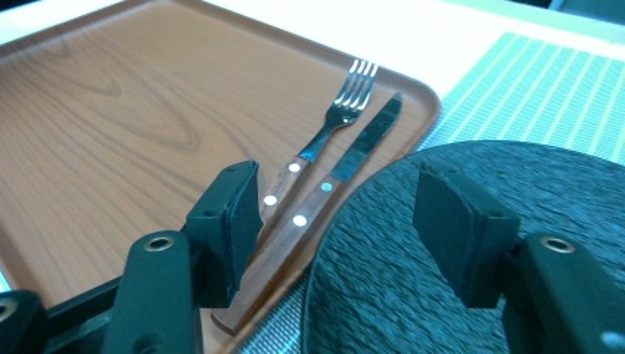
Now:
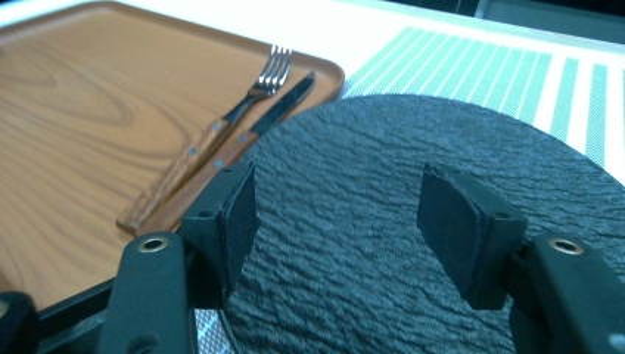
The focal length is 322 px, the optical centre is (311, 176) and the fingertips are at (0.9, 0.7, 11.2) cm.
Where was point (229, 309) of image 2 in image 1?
out of view
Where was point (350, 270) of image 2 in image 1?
out of view
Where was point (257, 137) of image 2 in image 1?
[343, 187]
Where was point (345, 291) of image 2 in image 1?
out of view
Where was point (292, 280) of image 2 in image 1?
out of view
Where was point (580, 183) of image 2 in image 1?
out of view
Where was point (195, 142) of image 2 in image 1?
[272, 186]
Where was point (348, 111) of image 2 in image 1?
[453, 161]
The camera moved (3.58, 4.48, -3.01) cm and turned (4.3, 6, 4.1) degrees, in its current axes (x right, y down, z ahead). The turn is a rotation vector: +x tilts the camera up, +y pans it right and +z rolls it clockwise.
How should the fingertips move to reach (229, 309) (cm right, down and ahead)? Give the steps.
Match in image 1: out of view, so can't triangulate
Depth ≈ 12.3 cm
Right of the camera = (x − centre x) × depth ÷ focal length = (229 − 311) × 12.3 ÷ 322 = -3.1 cm
Down from the camera = (y − centre y) × depth ÷ focal length = (309 − 176) × 12.3 ÷ 322 = 5.1 cm
From the fingertips = (right, down, depth) − fingertips = (-3.1, 5.1, 12.3) − (0.9, 0.7, 11.2) = (-4.0, 4.4, 1.1) cm
Between the fingers? no
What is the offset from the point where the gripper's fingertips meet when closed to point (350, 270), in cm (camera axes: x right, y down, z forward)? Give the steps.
Match in image 1: out of view, so can't triangulate
Depth ≈ 14.7 cm
Right of the camera = (x − centre x) × depth ÷ focal length = (350 − 311) × 14.7 ÷ 322 = 1.8 cm
Down from the camera = (y − centre y) × depth ÷ focal length = (270 − 176) × 14.7 ÷ 322 = 4.3 cm
From the fingertips = (right, down, depth) − fingertips = (1.8, 4.3, 14.7) − (0.9, 0.7, 11.2) = (0.9, 3.6, 3.5) cm
Between the fingers? no
